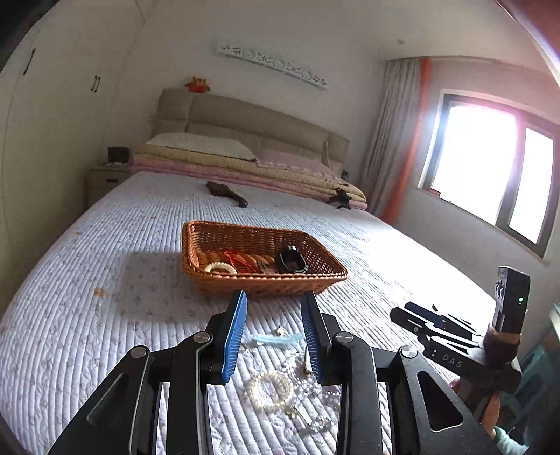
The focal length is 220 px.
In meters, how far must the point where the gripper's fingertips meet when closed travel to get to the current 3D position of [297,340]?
0.184

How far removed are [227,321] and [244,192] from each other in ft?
3.429

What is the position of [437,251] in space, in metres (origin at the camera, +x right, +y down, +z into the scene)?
(1.489, 0.104, 1.578)

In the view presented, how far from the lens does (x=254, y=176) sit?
1298 millimetres

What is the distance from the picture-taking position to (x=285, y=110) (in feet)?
5.985

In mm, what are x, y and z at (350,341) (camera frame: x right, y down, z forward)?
(27, 37, 68)

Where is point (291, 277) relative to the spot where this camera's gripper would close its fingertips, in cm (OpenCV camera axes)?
(2.4, 2.3, 19.5)

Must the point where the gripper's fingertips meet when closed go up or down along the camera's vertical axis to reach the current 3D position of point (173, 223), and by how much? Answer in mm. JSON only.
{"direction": "up", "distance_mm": 77}

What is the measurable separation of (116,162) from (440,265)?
95.21 inches

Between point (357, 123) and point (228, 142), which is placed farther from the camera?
point (357, 123)

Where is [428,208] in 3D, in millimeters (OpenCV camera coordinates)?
(1468, -302, 1689)

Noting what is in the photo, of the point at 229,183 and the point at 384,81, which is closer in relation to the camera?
the point at 229,183

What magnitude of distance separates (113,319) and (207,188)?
82.6 cm

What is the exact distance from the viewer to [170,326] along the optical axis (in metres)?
0.241

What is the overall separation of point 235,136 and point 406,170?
170.8 cm

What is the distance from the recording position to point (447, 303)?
508 mm

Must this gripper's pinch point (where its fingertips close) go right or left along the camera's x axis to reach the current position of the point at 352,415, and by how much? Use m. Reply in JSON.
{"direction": "right", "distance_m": 0.020}

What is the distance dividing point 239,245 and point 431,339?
1.267ft

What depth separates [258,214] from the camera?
781 mm

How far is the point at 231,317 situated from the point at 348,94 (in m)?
2.601

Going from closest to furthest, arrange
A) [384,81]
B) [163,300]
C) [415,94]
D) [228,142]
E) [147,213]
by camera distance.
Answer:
[163,300] → [147,213] → [228,142] → [415,94] → [384,81]

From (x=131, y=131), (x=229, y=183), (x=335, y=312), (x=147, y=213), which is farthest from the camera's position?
(x=131, y=131)

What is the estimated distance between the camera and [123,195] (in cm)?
59.9

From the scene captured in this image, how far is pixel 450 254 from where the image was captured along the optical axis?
56.15 inches

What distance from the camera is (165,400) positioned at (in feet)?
0.453

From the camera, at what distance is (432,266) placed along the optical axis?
83.5cm

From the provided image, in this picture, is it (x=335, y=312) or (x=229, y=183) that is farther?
(x=229, y=183)
